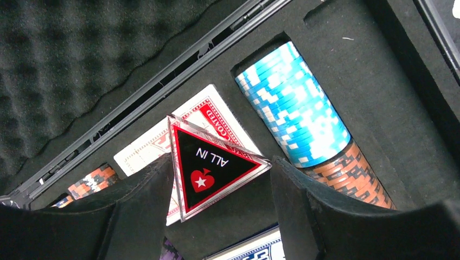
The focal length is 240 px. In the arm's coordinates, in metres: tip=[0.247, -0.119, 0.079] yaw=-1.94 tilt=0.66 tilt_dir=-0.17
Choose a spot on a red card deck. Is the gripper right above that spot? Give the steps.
Red card deck: pixel (154, 148)
Where the gripper would land: (222, 160)
Gap right in the picture ≈ -0.047 m
Gap up in the picture ≈ 0.003 m
Picture right, in the arm's axes = (cos(yaw), sin(yaw)) = (cos(-1.94), sin(-1.94)) = (-0.361, -0.933)
Picture up, in the arm's axes = (-sin(yaw), cos(yaw)) = (0.933, -0.361)
Move = gap right × picture right + gap up × picture up = -0.047 × (-0.361, -0.933) + 0.003 × (0.933, -0.361) = (0.020, 0.043) m
Target = tip + move = (0.247, -0.119) + (0.020, 0.043) = (0.267, -0.076) m
Length of the move = √(0.020² + 0.043²) = 0.047 m
Lined up (within 0.02 m)? 0.047 ≥ 0.02, so no
